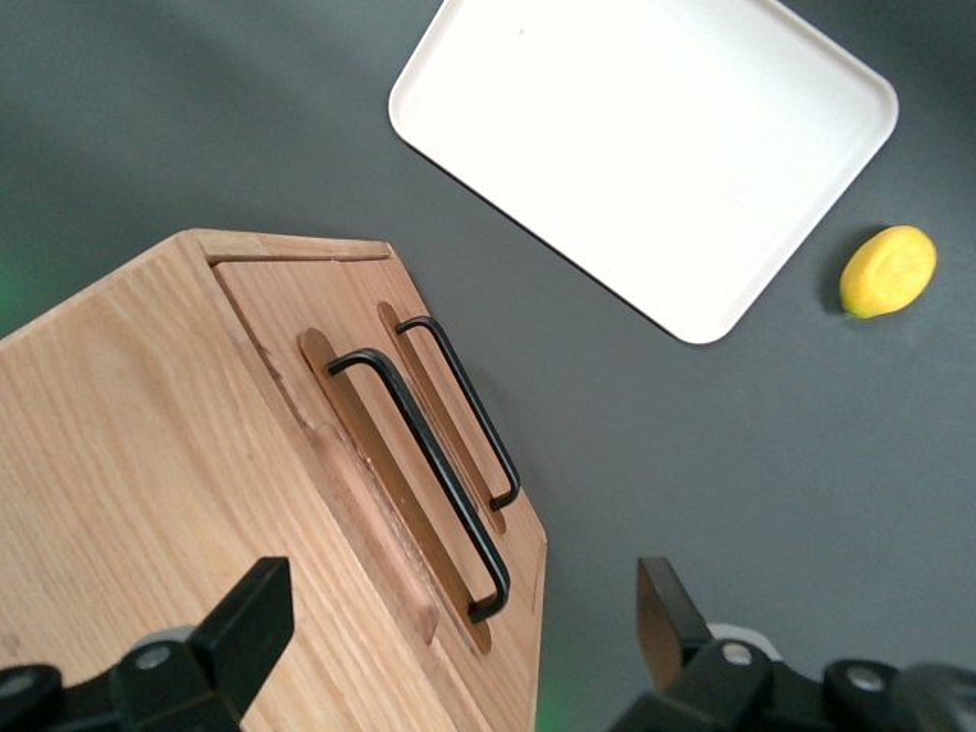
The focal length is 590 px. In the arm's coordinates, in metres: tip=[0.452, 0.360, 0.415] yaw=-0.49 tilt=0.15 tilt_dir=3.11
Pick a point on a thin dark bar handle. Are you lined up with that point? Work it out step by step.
Thin dark bar handle: pixel (482, 609)
Spot straight below the gripper: (545, 336)
Gap right in the image: about -0.020 m
Gap up in the image: about -0.109 m
Image right, in the arm's axes = (cos(yaw), sin(yaw)) = (cos(-0.49), sin(-0.49)) = (0.882, -0.471)
Image up, in the arm's axes = (-sin(yaw), cos(yaw)) = (0.471, 0.882)
Move = gap right * image right + gap up * image up = -0.020 * (0.882, -0.471) + (-0.109) * (0.471, 0.882) = (-0.069, -0.087) m
Goal = tip + move = (0.452, 0.360) + (-0.069, -0.087) = (0.383, 0.273) m
Distance to move = sqrt((-0.069)^2 + (-0.087)^2) = 0.111 m
Lined up (within 0.02 m)? 0.111 >= 0.02, so no
